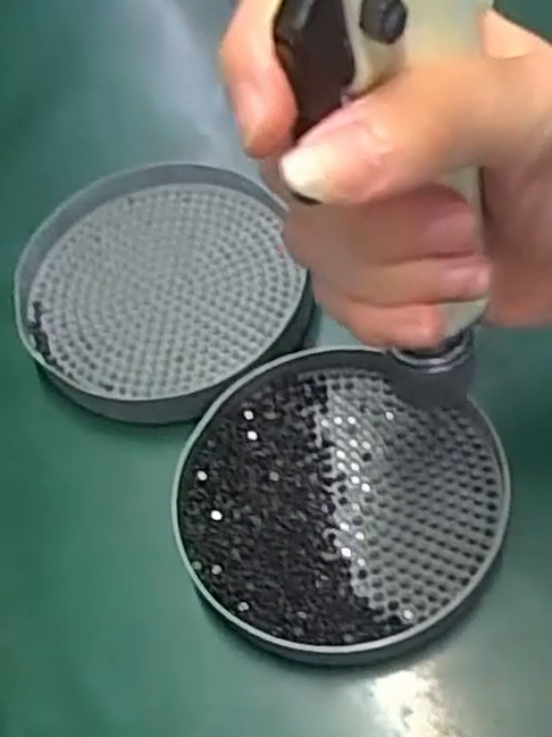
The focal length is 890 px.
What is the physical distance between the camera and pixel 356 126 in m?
0.197

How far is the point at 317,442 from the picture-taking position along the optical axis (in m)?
0.329

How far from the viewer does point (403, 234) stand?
8.59 inches

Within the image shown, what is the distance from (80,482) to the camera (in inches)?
13.57

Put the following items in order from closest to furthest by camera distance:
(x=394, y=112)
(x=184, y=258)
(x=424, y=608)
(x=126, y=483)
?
(x=394, y=112) < (x=424, y=608) < (x=126, y=483) < (x=184, y=258)

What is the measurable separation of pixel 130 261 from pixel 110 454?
0.285 feet

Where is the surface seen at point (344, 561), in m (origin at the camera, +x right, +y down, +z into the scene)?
(0.023, 0.067, 0.301)

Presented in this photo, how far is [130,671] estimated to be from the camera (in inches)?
11.73

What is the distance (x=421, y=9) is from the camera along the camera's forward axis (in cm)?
19.4

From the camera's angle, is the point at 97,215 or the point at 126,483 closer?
the point at 126,483

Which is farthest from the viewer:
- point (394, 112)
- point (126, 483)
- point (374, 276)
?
point (126, 483)

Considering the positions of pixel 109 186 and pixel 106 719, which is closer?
pixel 106 719

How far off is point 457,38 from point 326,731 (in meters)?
0.208

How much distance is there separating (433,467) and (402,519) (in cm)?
2.3

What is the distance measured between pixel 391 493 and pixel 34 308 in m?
0.169

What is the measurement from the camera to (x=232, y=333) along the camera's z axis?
1.195ft

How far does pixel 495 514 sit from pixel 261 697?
103 millimetres

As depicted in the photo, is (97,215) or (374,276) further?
(97,215)

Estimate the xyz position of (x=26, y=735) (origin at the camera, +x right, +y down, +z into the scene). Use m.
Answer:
(-0.083, 0.122, 0.292)

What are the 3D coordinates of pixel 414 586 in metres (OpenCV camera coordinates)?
(0.046, 0.074, 0.293)

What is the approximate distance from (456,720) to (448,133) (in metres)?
0.186

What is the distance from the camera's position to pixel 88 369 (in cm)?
36.6

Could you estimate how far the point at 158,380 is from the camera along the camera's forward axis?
35.8 centimetres
